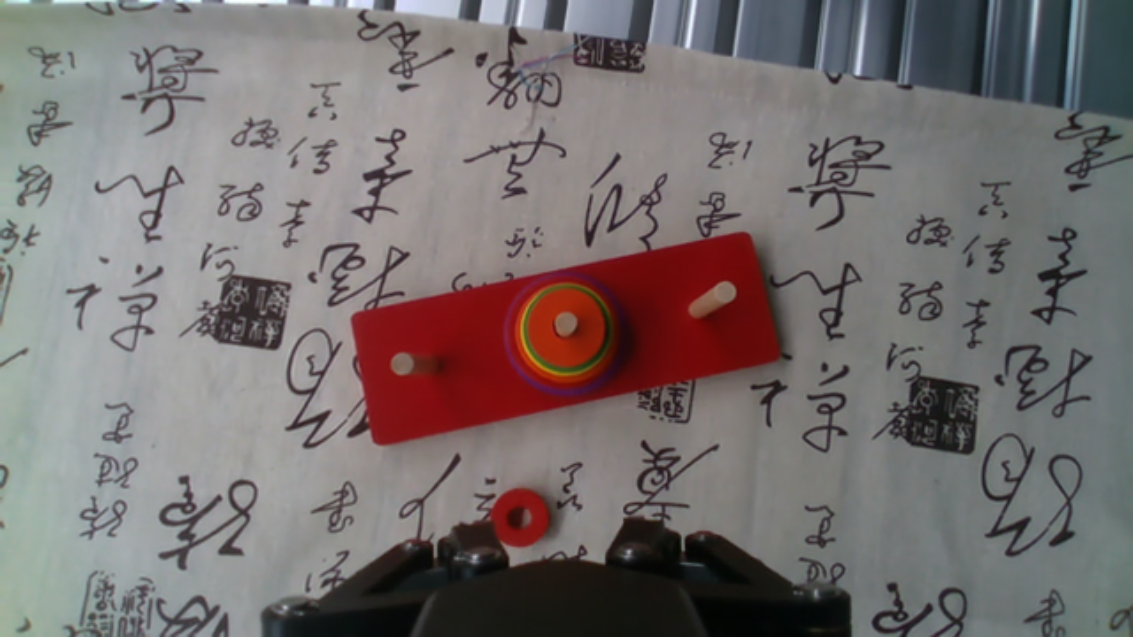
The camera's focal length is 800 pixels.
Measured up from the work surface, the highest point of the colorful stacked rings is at 55 millimetres.
